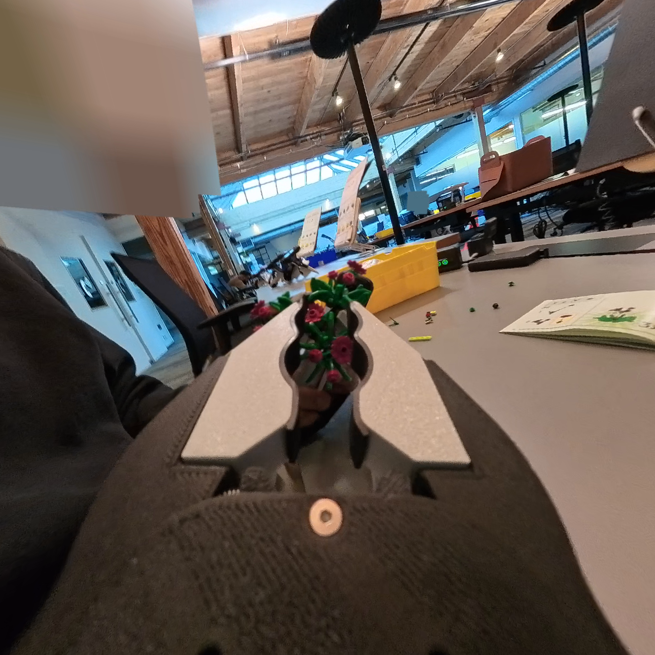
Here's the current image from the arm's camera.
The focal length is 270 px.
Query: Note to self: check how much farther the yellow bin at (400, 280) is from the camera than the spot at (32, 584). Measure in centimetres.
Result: 49.4
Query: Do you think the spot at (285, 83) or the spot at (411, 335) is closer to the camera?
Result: spot at (411, 335)
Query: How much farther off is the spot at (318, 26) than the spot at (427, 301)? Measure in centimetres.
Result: 85.2
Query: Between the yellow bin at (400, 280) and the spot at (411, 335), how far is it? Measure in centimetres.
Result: 21.1
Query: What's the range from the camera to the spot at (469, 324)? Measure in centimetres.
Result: 39.5
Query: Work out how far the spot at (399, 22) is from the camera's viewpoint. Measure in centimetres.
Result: 327.0
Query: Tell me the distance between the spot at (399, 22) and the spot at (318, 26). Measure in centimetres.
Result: 292.5
